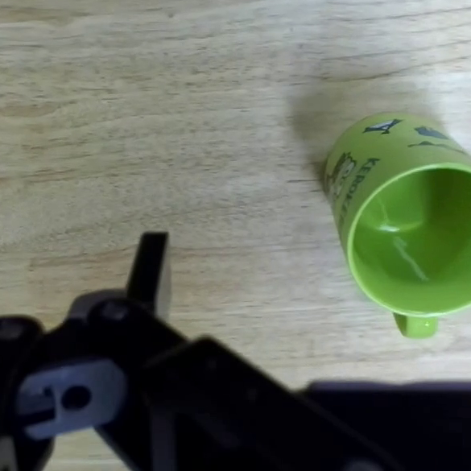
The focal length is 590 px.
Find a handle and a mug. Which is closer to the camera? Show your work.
Handle: at (415, 327), depth ≈ 33.0 cm
Mug: at (386, 168), depth ≈ 28.5 cm
Depths: 28.5 < 33.0
Answer: mug
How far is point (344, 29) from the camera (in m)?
0.345
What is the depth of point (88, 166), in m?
0.383
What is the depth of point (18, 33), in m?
0.353
